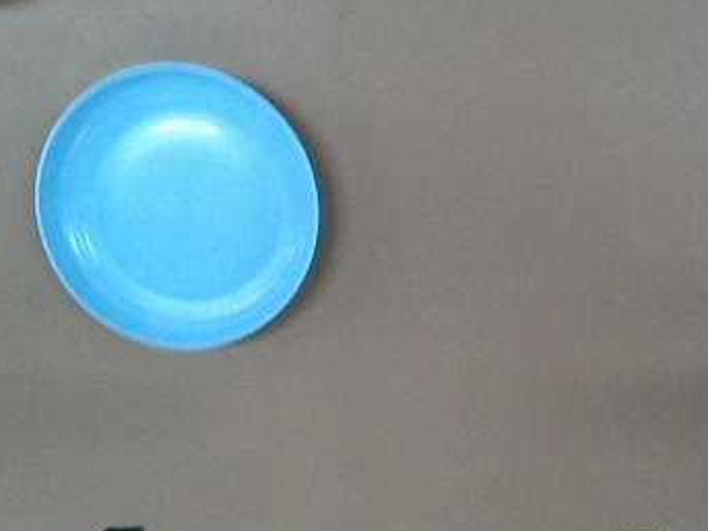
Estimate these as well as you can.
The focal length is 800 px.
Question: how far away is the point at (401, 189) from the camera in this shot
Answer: The camera is separated from the point at (401, 189) by 22.4in.

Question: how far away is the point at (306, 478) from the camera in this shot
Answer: The camera is separated from the point at (306, 478) by 24.5in.

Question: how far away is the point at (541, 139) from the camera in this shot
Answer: The camera is separated from the point at (541, 139) by 21.6in.

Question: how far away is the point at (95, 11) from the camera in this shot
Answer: The camera is separated from the point at (95, 11) by 22.6in.

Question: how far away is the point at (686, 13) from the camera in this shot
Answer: The camera is separated from the point at (686, 13) by 20.4in.

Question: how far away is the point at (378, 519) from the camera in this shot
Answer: The camera is separated from the point at (378, 519) by 24.5in.

